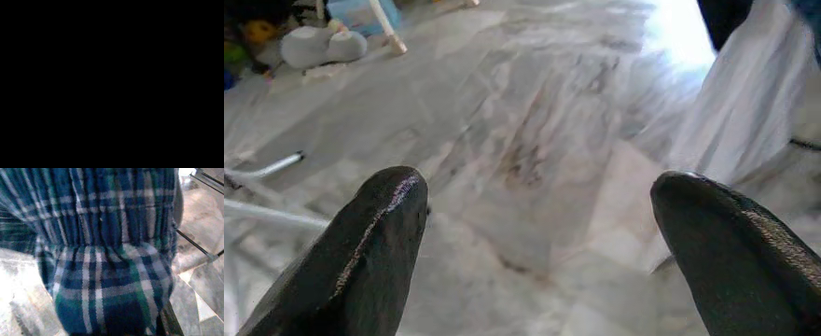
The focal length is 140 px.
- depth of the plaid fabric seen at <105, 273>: 0.06 meters
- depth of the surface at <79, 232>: 0.07 meters
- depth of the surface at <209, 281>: 0.81 meters
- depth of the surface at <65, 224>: 0.07 meters
